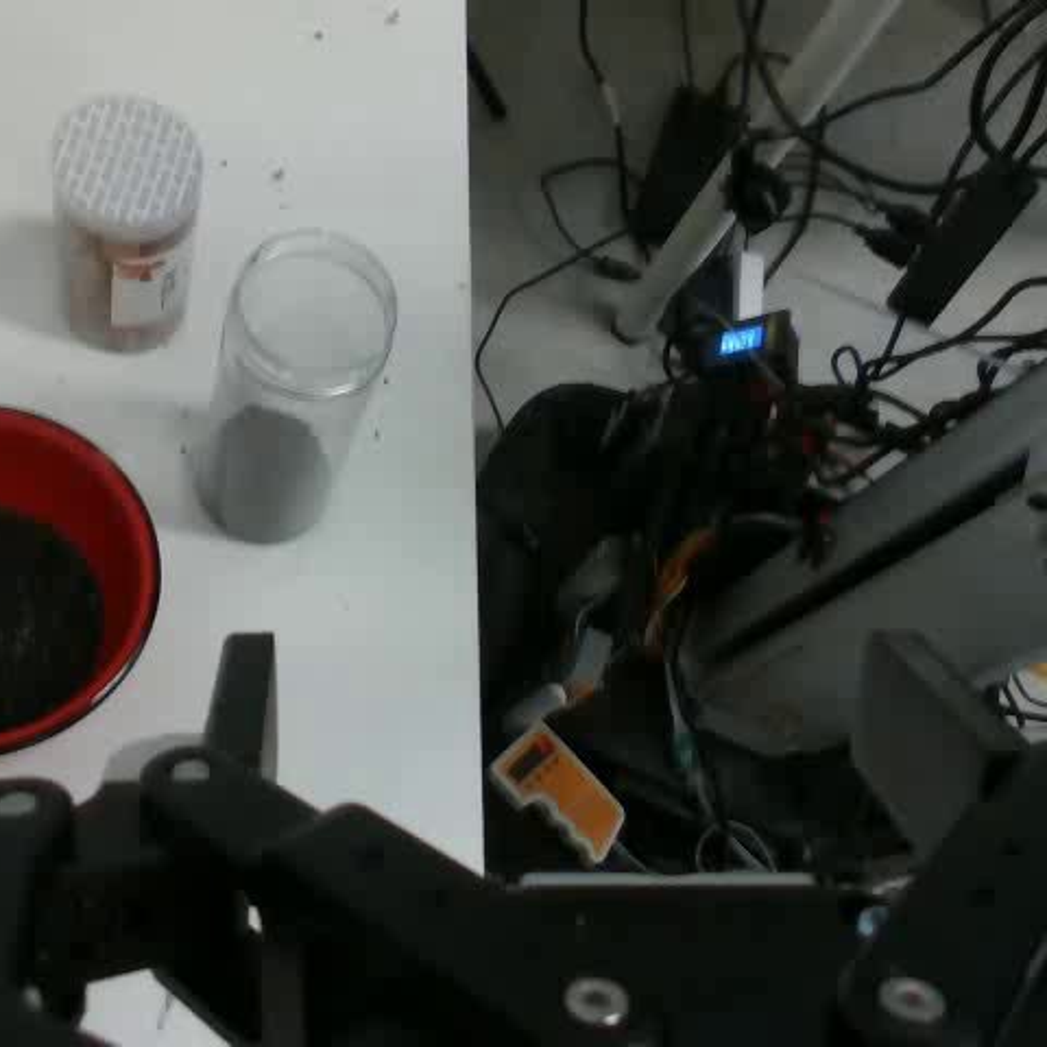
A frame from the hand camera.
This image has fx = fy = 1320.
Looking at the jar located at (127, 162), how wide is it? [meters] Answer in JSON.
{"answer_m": 0.060}

